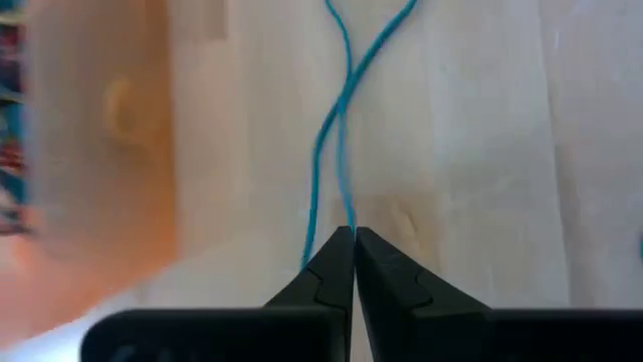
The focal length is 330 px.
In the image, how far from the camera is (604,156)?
0.378ft

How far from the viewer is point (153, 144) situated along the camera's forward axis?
14.7 centimetres

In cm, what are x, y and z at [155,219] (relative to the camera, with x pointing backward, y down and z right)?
(-14.7, 1.6, -7.7)

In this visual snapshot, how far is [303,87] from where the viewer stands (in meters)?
0.144

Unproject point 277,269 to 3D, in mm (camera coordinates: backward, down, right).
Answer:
(-145, 38, -21)

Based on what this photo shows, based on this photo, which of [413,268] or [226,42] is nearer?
[413,268]

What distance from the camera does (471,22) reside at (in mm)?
127

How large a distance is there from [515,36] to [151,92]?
0.156 metres

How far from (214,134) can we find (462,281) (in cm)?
12.6

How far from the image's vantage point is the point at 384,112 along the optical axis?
0.135 m

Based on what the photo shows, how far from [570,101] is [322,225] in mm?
106

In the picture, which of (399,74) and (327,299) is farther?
(399,74)

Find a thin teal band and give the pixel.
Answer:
[342,159]

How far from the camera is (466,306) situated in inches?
2.29

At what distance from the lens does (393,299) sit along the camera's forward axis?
65 millimetres

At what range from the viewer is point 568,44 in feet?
0.391

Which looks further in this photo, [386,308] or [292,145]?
[292,145]

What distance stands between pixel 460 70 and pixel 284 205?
0.091 metres
